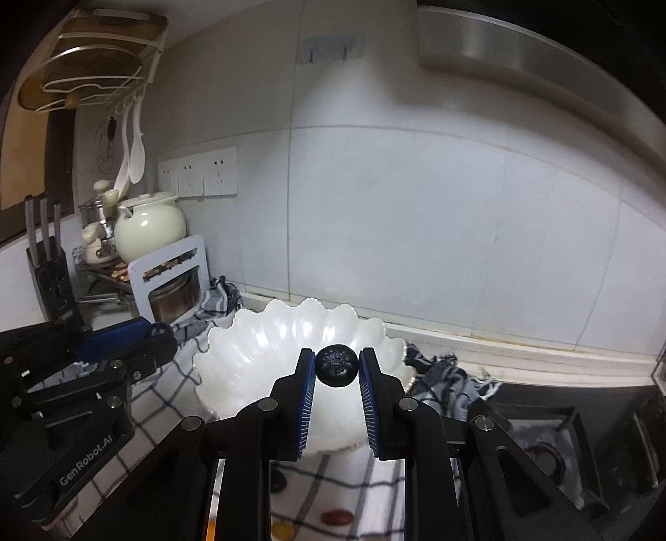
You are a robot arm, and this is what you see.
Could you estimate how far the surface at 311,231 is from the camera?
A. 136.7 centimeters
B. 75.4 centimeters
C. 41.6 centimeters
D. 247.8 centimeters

C. 41.6 centimeters

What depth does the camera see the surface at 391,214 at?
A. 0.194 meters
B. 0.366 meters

B. 0.366 meters

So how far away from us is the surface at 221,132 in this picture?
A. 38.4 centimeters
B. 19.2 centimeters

A. 38.4 centimeters

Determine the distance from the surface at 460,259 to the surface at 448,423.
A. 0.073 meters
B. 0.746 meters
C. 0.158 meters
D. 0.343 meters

D. 0.343 meters

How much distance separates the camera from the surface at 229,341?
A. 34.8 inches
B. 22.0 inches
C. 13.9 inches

C. 13.9 inches

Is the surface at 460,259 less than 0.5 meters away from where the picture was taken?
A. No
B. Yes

B. Yes

